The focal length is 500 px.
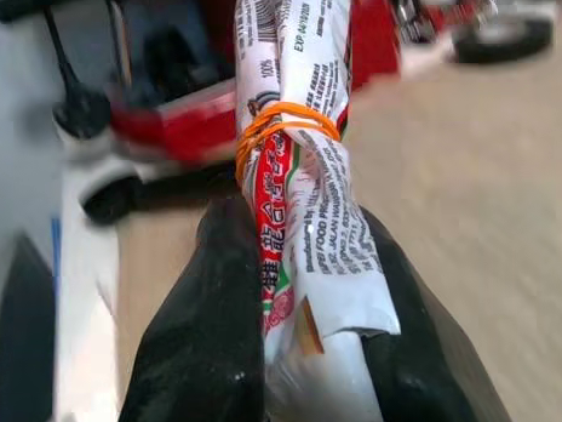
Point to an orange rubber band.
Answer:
[281, 120]

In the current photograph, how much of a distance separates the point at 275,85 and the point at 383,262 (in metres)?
0.060

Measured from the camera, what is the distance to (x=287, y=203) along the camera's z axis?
0.263ft

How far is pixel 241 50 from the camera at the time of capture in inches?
5.02

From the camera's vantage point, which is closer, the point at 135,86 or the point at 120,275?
the point at 120,275

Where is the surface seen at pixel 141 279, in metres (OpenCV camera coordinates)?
(-0.080, 0.039, 0.282)

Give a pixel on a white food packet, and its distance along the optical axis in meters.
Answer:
[299,181], 0.083 meters

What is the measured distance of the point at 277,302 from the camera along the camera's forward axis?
6.7cm

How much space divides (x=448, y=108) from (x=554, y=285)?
183mm

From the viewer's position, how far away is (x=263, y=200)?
0.087 metres

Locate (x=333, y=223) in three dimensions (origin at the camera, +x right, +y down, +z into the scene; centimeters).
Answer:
(0.7, 0.2, 6.9)

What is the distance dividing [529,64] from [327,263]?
374mm

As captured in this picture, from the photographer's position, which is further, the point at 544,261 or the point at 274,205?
the point at 544,261

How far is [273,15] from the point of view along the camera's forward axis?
129 millimetres

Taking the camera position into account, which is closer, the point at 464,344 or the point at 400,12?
the point at 464,344

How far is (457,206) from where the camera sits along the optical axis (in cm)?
25.4

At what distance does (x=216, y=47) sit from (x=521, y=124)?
0.312 metres

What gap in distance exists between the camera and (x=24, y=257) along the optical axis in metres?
0.547

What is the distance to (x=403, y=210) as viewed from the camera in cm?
26.4
